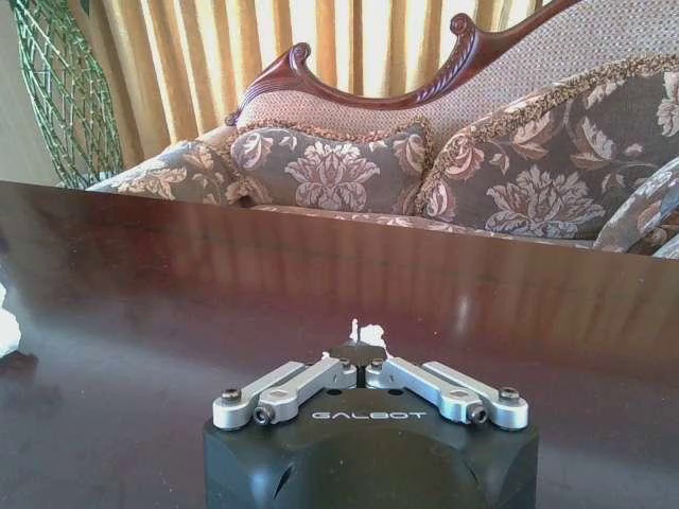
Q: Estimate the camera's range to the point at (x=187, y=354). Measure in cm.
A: About 27.8 cm.
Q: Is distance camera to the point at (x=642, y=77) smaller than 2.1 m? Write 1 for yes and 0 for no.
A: 1
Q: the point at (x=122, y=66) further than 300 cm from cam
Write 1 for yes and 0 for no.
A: 0
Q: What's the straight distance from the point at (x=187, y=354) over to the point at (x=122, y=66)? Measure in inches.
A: About 102.2 in.
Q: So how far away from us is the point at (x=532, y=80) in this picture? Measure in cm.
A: About 127.0 cm.
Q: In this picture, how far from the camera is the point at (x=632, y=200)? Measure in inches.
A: About 37.9 in.
